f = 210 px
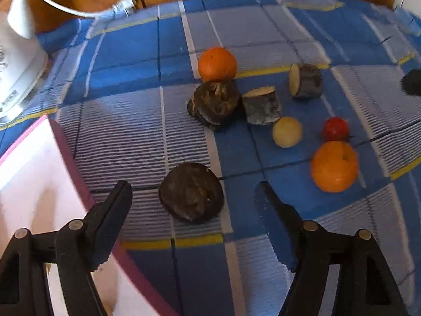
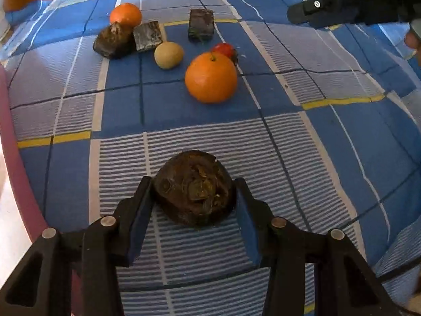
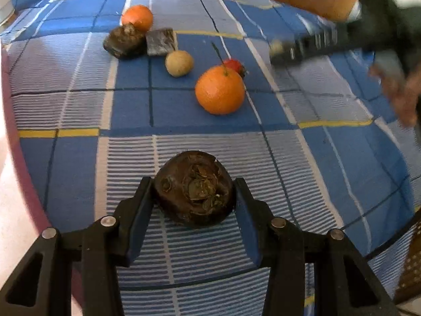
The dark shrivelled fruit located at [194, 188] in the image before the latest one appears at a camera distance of 10.0 cm.
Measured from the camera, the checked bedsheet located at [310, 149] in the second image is 14.4 cm away.
